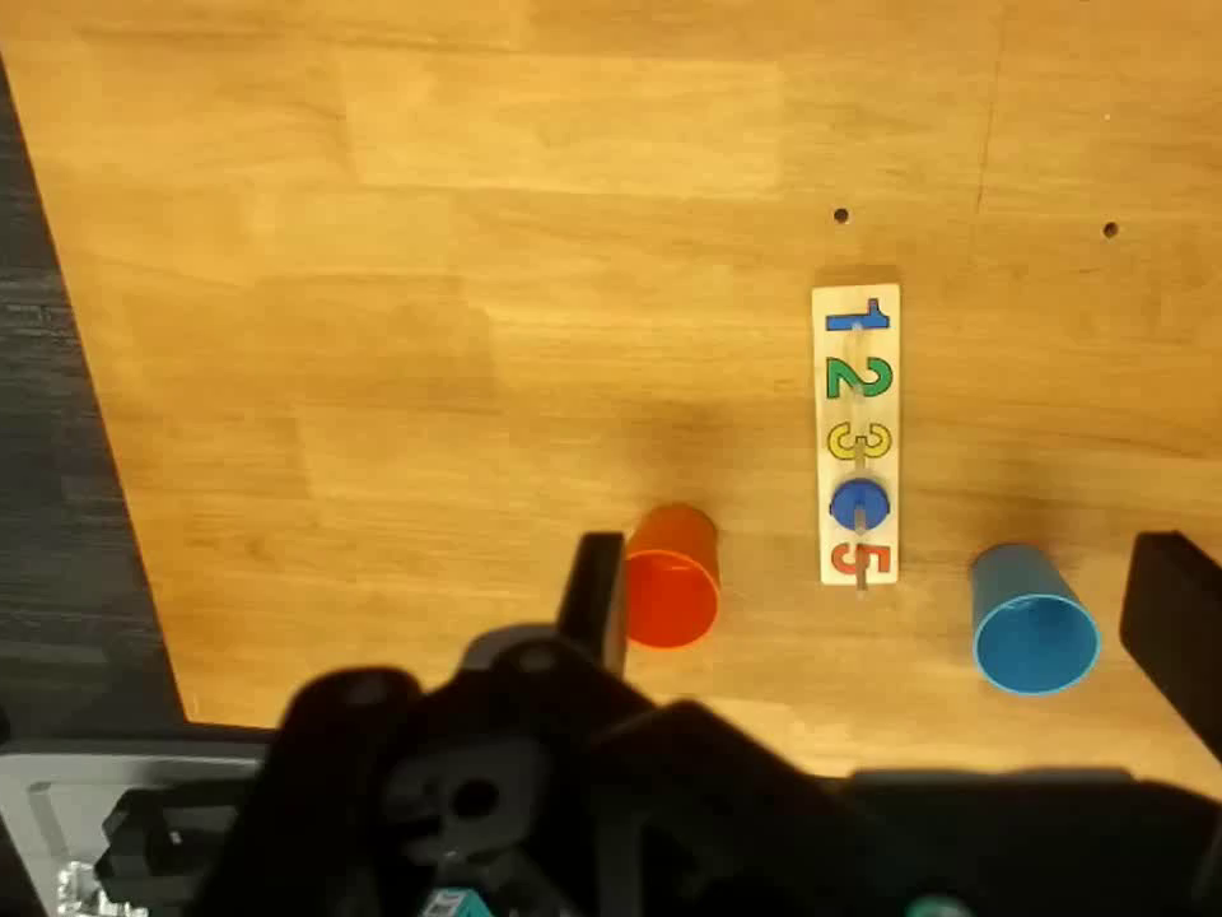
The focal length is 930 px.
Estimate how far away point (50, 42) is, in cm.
57.5
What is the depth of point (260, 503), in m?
0.702
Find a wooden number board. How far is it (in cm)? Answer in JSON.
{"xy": [859, 434], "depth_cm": 62.0}
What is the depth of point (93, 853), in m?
1.340
